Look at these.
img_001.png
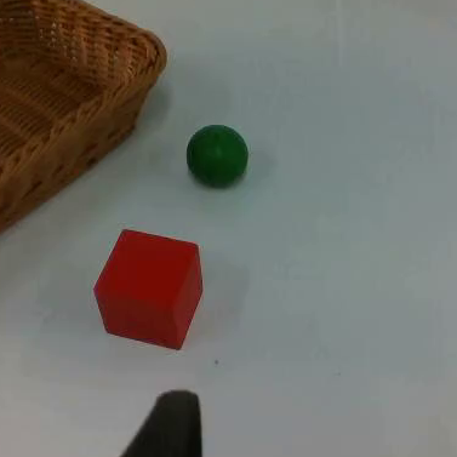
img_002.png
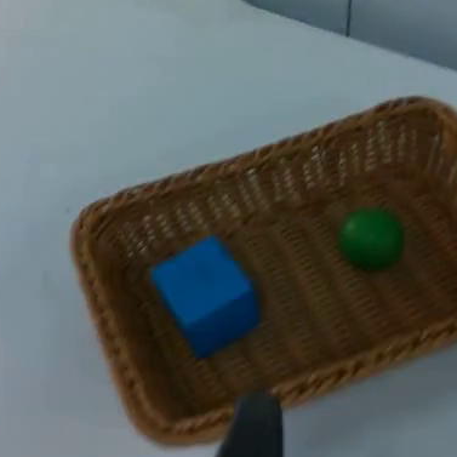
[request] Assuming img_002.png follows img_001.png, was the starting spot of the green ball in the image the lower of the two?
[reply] No.
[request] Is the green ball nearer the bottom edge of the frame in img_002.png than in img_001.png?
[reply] Yes.
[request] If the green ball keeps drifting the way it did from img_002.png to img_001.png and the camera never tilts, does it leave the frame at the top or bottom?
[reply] Top.
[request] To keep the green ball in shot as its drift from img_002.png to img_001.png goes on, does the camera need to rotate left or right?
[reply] Left.
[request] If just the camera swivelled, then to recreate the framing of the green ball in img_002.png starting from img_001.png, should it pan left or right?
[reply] Left.
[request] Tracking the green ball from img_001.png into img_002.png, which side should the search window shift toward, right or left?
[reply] Right.
